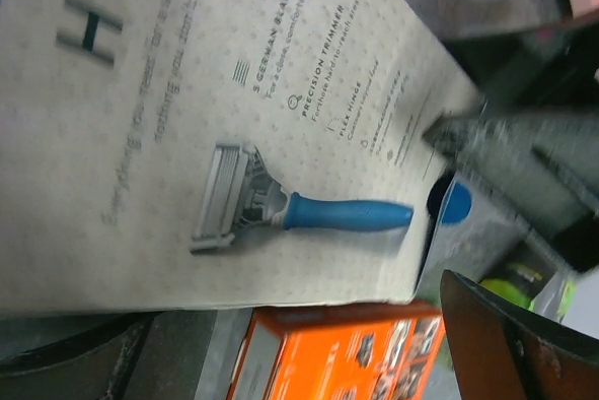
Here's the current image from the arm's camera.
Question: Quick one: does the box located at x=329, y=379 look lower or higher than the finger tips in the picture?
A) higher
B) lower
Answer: B)

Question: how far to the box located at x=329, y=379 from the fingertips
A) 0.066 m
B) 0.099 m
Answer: A)

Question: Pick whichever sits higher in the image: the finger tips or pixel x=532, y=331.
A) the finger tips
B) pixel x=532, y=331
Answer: A)

